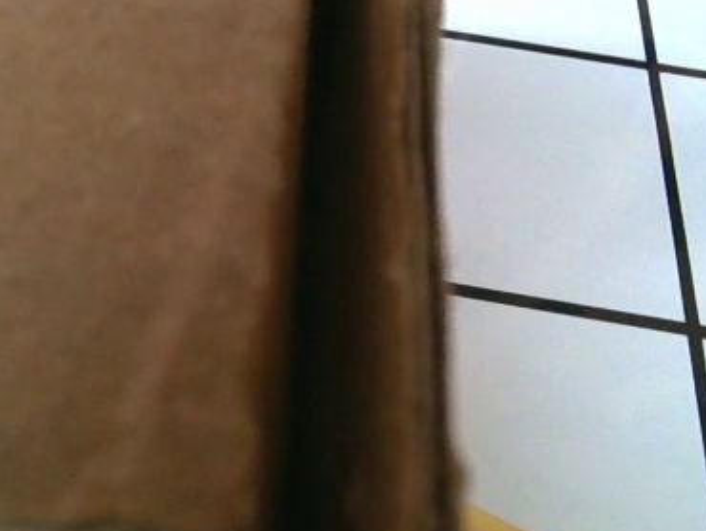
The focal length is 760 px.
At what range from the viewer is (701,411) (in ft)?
0.68

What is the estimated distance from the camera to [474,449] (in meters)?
0.19

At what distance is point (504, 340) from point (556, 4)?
0.455 ft

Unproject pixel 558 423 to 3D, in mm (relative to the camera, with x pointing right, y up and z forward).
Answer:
(51, -39, 199)

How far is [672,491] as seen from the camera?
0.20 metres

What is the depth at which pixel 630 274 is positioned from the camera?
22.5cm

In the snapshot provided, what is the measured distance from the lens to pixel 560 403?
7.95 inches

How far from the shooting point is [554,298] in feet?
0.71

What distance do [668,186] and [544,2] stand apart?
0.08 meters

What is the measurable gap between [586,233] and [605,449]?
0.06m

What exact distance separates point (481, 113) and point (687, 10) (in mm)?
101

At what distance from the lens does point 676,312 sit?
221 mm

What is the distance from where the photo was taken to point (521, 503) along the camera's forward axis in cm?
18.8

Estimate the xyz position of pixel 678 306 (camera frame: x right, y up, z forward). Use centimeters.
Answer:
(8.9, -1.1, 22.2)

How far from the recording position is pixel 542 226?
0.23 meters

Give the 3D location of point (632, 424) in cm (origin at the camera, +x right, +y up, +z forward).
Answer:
(7.0, -4.0, 20.2)
